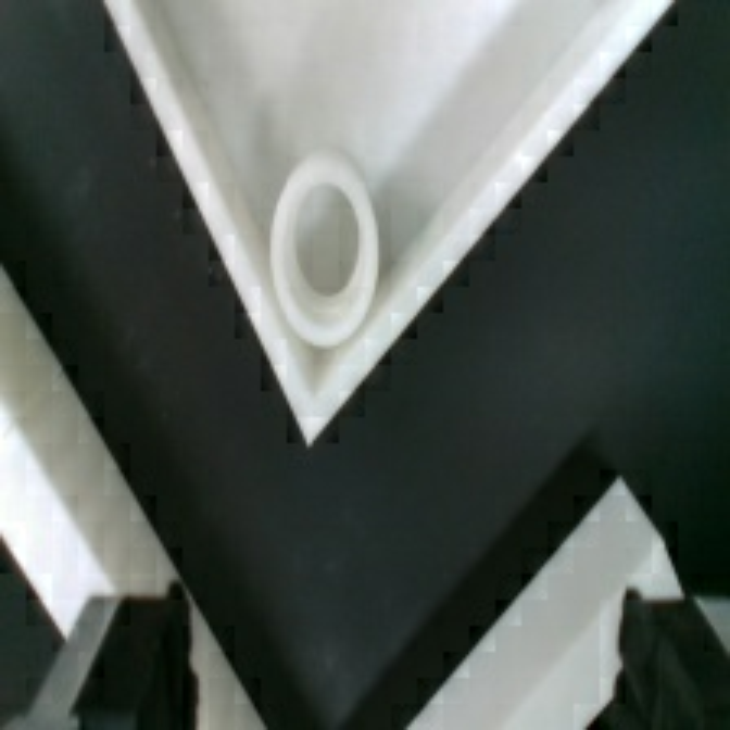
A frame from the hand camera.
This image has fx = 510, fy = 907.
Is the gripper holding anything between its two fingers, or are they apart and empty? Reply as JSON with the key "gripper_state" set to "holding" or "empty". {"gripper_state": "empty"}
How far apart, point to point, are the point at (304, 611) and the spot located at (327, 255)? 3.2 inches.
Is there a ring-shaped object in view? Yes, there is one.
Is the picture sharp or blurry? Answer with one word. Blurry
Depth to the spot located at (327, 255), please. 7.0 inches.
